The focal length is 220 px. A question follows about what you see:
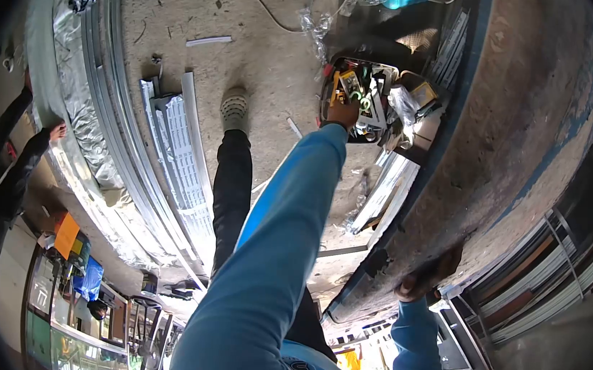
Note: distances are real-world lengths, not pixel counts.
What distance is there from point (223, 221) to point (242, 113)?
0.423 metres

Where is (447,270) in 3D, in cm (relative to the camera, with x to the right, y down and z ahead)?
(27.6, 15.8, 31.4)

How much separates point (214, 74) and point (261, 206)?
65.6 cm

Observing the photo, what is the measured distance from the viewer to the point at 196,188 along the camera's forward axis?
41.83 inches

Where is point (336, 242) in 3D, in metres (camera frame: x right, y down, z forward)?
(0.327, 0.469, 1.747)

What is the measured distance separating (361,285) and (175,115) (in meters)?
0.871

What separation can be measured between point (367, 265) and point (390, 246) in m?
0.081

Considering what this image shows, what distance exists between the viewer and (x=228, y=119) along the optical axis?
0.808 meters

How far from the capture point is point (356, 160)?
1.127m

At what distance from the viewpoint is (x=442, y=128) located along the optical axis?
0.554 ft

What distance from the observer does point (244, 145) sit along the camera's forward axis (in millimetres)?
812

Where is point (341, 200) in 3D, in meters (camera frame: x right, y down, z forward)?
(0.286, 0.102, 1.397)

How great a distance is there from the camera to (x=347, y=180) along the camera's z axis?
4.129 feet

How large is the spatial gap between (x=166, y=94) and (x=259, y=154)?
51.2 cm

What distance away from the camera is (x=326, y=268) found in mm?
2103

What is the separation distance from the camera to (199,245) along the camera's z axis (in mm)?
1415

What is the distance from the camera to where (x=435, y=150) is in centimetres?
18.4

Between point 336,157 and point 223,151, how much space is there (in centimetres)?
52.9
